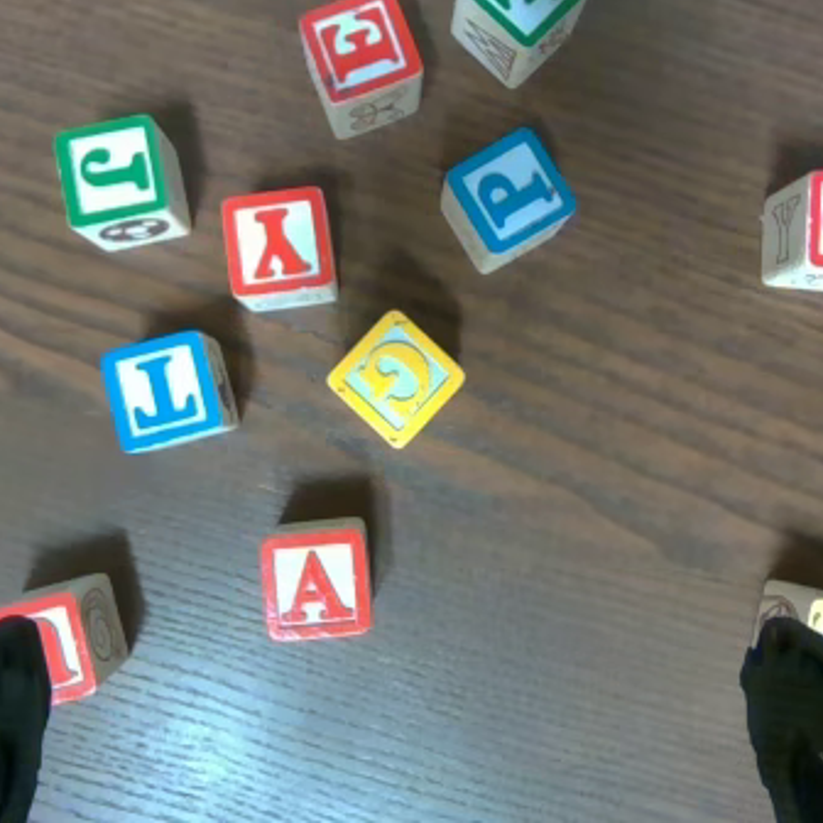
Is the block @ (508, 199) beyond where the jaws end up after a 20cm advance along their pointing direction? Answer yes or no. -> no
Quick check: fingertips to the cube @ (165, 373), along the approach axis, how far? Give it in cm. -> 13.8cm
In the robot's wrist image, does the tool tip move up or down to aim at the block @ (508, 199)? -> up
Could you tell me how far to the left or right the cube @ (165, 373) is from the fingers? Give it in cm. -> left 6.5cm
Figure out whether the block @ (508, 199) lies left or right of the hand. -> right
